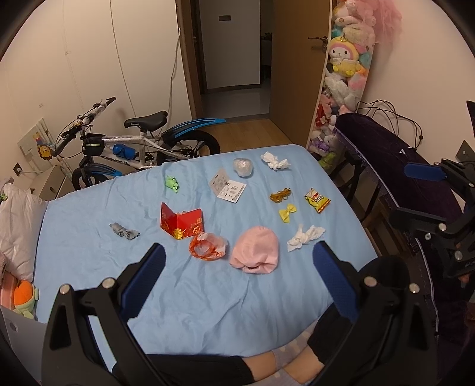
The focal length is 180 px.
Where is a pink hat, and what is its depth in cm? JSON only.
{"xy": [257, 252], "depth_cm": 42.0}
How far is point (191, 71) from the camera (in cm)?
132.8
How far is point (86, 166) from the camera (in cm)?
83.6
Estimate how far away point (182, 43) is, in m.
0.81
